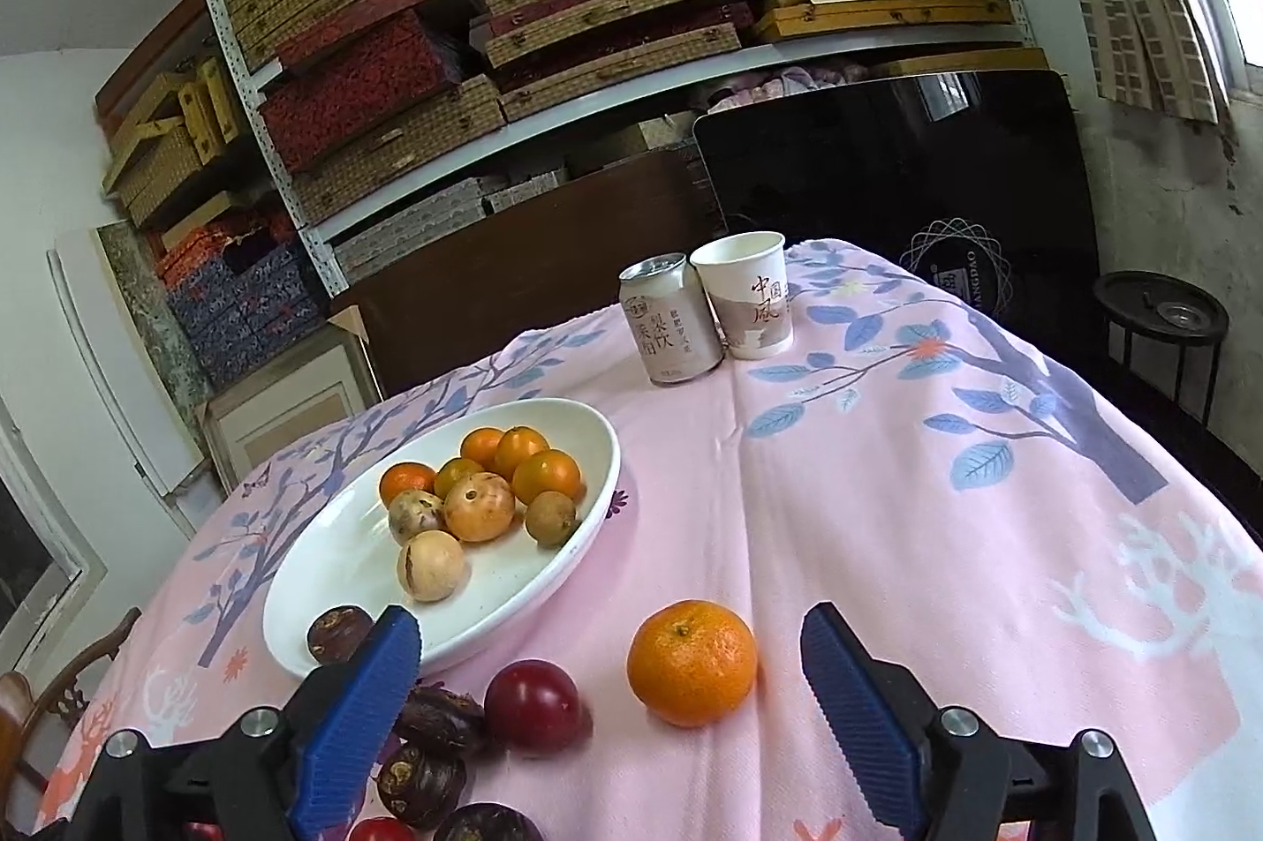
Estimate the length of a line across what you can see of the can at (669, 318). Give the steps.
Physical size ≈ 6.2 cm
Edge pixels: (632, 332), (708, 304)
Size in the image = sqrt((708 - 632)^2 + (332 - 304)^2) = 81 px
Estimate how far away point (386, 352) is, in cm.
120.9
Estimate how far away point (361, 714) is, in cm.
8.1
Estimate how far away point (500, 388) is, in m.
0.533
